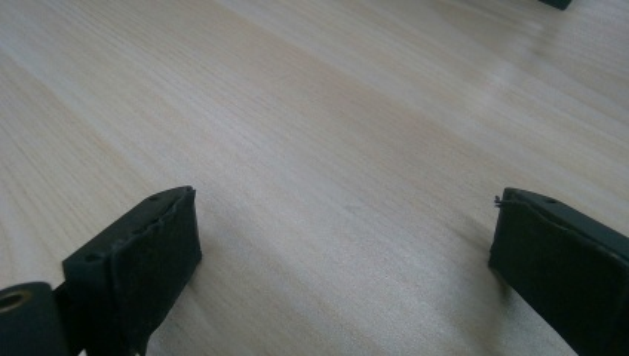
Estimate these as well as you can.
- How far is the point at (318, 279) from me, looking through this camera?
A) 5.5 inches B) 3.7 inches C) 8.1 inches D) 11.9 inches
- B
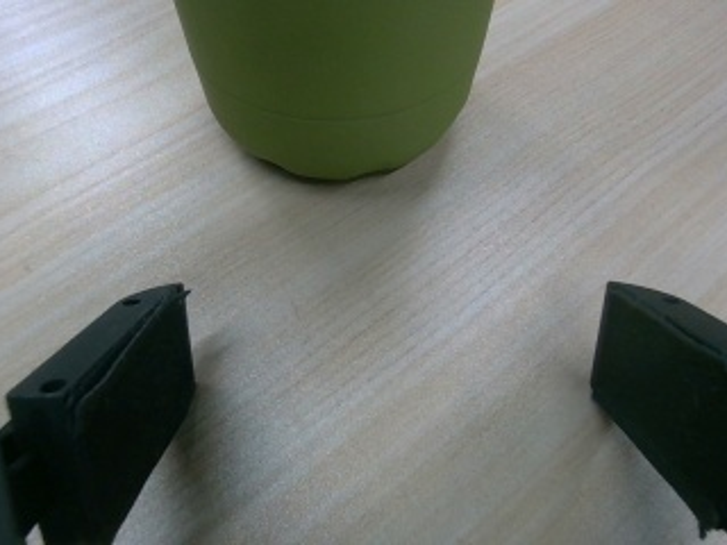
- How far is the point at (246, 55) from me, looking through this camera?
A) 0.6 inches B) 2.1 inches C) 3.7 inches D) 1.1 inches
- C
